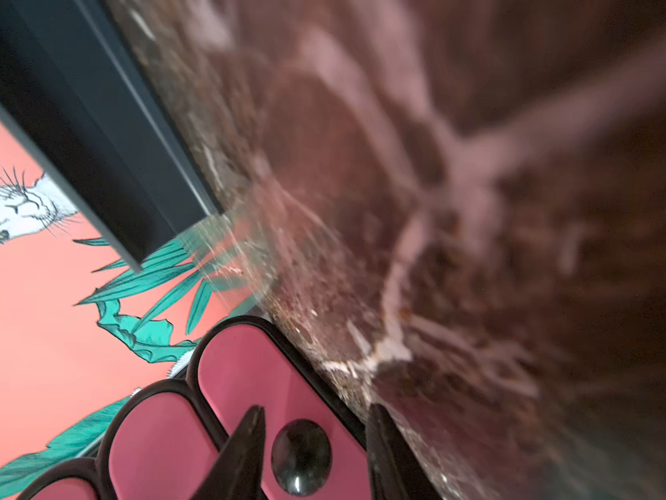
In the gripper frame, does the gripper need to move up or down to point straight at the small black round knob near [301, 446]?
Down.

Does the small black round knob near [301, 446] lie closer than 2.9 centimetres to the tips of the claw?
No.

